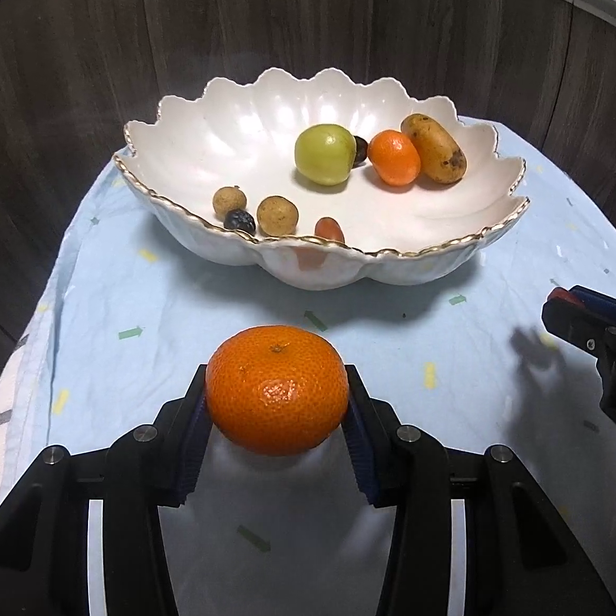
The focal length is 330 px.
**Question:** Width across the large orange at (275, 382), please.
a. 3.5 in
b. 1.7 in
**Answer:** b.

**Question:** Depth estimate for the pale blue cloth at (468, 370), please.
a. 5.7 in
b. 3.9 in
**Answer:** a.

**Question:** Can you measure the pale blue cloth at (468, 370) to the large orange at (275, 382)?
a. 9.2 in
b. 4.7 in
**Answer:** b.

